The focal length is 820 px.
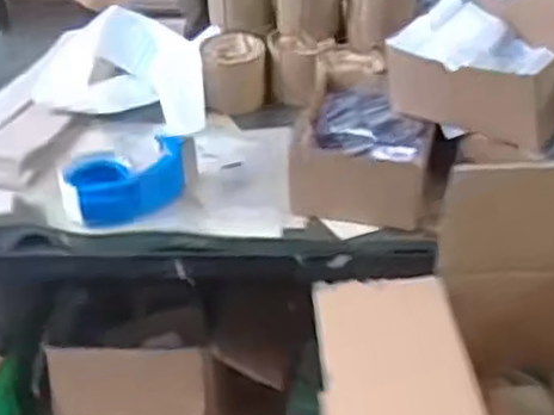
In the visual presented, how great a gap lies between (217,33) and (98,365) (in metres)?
0.480

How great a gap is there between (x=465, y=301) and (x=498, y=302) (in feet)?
0.106

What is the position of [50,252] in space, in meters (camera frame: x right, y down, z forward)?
(-0.245, 0.048, 0.896)

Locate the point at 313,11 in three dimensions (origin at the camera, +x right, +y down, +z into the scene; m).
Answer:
(0.050, -0.269, 1.127)

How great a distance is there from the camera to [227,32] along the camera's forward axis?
1142mm

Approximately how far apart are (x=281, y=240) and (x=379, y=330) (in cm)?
25.2

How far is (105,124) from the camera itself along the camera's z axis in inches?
41.89

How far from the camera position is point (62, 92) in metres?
1.121

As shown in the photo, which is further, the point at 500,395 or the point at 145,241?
the point at 145,241

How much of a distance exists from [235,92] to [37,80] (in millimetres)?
266

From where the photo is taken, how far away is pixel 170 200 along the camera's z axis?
0.954 metres

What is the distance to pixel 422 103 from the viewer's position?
942mm

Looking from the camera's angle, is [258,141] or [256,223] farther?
[258,141]

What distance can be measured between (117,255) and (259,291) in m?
0.234

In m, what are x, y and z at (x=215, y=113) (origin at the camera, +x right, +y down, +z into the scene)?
(-0.081, -0.124, 1.095)

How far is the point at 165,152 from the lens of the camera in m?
0.933

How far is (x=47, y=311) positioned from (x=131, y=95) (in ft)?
1.071

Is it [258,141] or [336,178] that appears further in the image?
[258,141]

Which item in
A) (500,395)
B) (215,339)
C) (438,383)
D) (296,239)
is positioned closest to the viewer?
(438,383)

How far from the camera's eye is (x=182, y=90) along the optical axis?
3.564 feet

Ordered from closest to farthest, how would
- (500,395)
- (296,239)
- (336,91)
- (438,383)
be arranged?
(438,383), (500,395), (296,239), (336,91)

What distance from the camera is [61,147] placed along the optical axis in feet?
3.384

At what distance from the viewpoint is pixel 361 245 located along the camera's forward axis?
2.939ft
